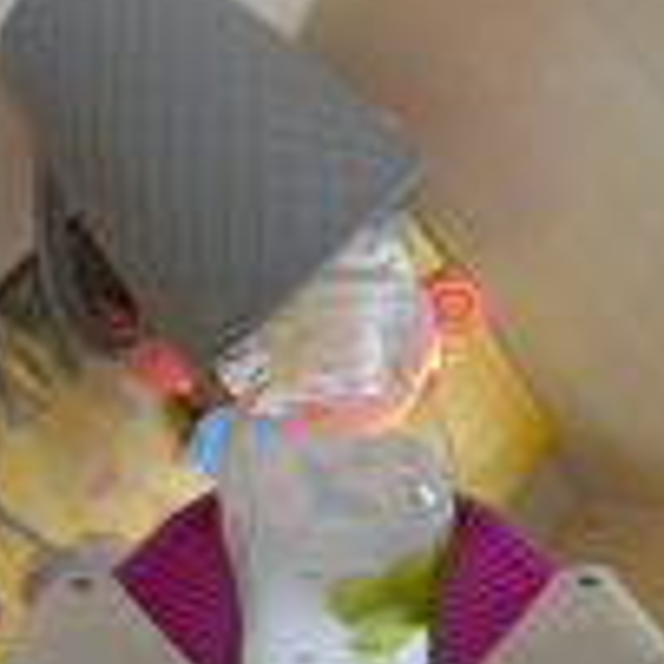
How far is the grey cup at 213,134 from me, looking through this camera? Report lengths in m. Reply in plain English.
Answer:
About 0.115 m.
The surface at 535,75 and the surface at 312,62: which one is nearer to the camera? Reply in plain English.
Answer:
Should be the surface at 312,62.
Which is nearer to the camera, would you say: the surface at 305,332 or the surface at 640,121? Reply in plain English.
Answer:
Going with the surface at 305,332.
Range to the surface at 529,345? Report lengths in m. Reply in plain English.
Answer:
It's roughly 0.433 m from the lens.
